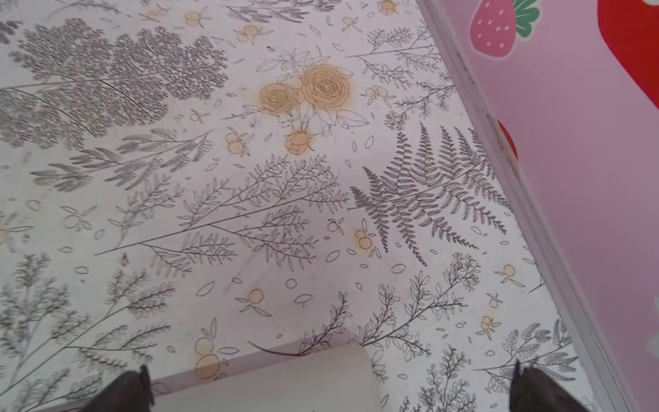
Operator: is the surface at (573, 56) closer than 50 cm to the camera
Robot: yep
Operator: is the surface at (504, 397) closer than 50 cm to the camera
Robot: yep
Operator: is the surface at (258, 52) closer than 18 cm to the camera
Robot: nope
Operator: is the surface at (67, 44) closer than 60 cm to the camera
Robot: yep
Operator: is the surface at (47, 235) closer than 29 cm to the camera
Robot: yep
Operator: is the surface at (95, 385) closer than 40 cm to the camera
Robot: yep
